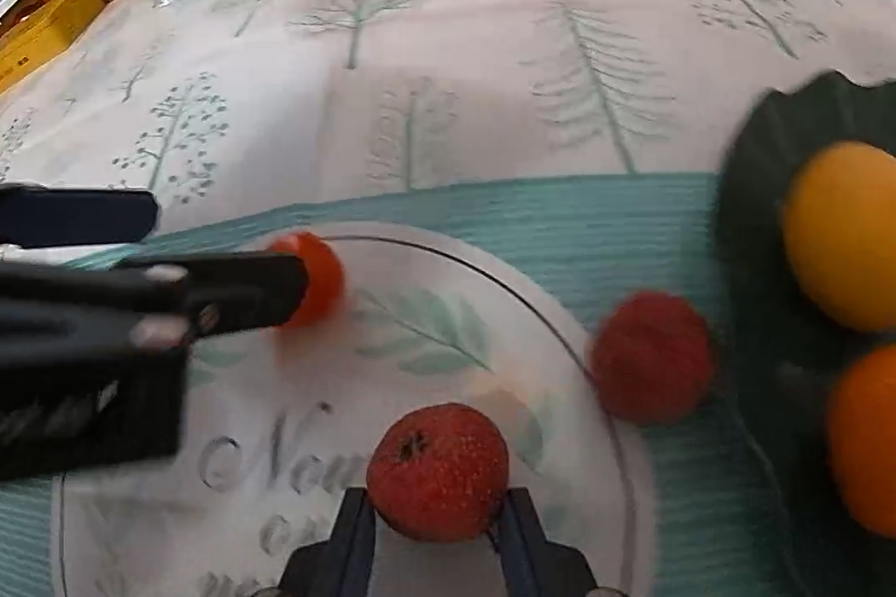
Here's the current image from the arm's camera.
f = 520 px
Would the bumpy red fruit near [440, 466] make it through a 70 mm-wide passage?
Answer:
Yes.
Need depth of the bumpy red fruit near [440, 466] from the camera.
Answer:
110 mm.
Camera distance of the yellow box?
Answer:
372 mm.
